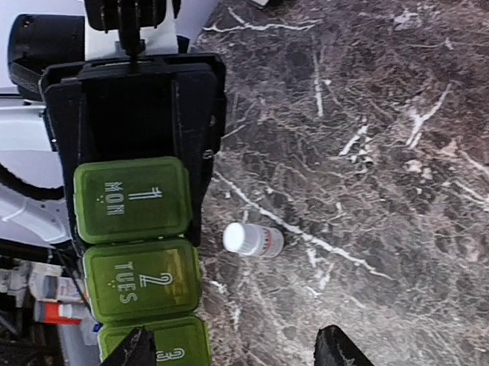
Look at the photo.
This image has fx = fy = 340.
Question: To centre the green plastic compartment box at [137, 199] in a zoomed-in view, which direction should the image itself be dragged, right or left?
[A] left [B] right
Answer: [B] right

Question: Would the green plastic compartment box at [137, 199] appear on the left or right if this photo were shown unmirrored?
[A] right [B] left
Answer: [B] left

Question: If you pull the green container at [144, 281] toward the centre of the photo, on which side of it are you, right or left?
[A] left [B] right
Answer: [B] right

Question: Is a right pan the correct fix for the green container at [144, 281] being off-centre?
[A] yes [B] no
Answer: [B] no

